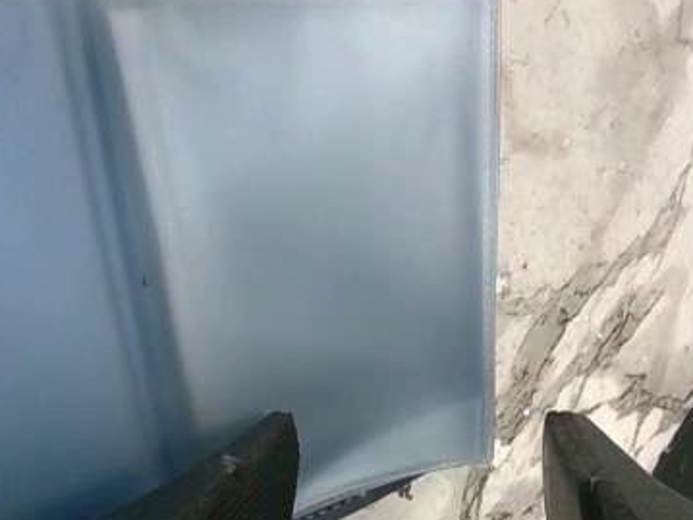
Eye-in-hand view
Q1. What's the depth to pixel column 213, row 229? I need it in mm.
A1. 139

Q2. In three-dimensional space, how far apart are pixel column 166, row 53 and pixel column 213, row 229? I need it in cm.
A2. 2.7

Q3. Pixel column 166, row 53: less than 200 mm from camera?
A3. Yes

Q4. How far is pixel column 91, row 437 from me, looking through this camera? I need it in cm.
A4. 13.3

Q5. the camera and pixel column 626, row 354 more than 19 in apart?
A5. No

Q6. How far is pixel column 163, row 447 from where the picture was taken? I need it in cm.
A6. 14.1

